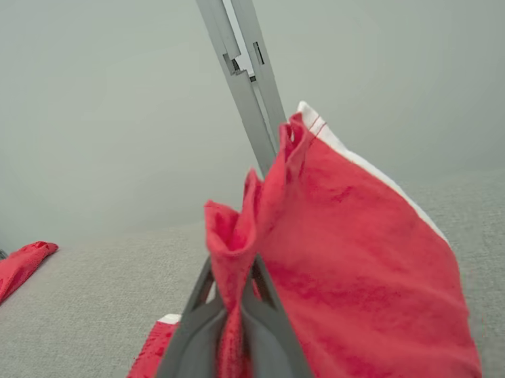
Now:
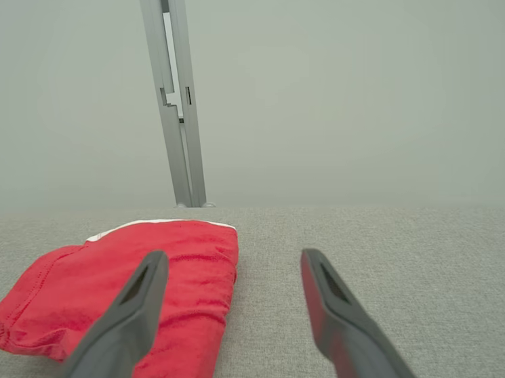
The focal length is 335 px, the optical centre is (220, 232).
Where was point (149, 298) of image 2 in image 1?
moved
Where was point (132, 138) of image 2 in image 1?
[204, 123]
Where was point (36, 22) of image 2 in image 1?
[73, 20]
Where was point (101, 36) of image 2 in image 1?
[142, 13]
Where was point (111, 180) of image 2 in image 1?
[192, 175]
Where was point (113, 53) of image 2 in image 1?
[160, 29]
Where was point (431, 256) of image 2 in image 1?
out of view
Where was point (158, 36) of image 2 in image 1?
out of view
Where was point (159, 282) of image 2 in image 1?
moved
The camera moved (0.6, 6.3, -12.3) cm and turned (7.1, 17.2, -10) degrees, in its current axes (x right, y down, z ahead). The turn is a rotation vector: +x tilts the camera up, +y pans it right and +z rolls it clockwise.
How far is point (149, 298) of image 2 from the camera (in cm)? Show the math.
In image 1: it moved, so can't triangulate
Estimated depth: about 9.0 cm
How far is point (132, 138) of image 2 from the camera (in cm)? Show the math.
In image 1: (204, 123)
Lens distortion: small
Corrected for the turn = (204, 123) rotated by (-7.1, -17.2, 10) degrees = (118, 153)
Shift in y = 153 - 138 = 15 px
Pixels from centre = 153 - 232 = -79 px
Depth = (focal length * move down - pixels from centre * move ahead) / shift = (335 * 6.3 - (-79) * (-12.3)) / 15 = (2110.5 - 971.7) / 15 = 1138.8 / 15 = 75.9 cm
